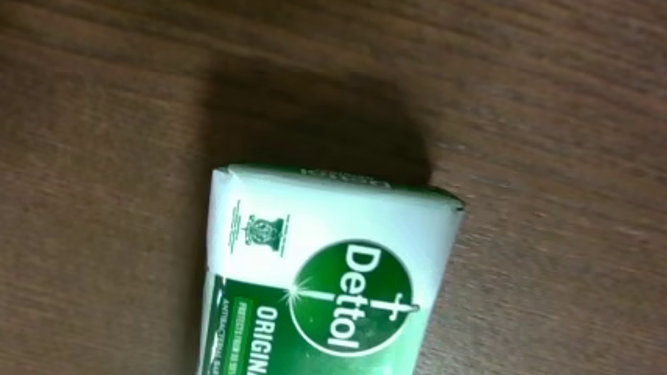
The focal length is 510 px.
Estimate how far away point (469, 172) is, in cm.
13.5
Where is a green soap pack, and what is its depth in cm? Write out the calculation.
Position in the image: (330, 242)
Edge pixels: (201, 324), (419, 347)
Apparent size = sqrt((419 - 201)^2 + (347 - 324)^2) = 219 px
Actual size ≈ 5.2 cm
Depth = focal length * actual size / apparent size = 510 * 5.2 / 219 = 12.1 cm
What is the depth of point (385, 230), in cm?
11.1
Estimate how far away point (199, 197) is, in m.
0.14
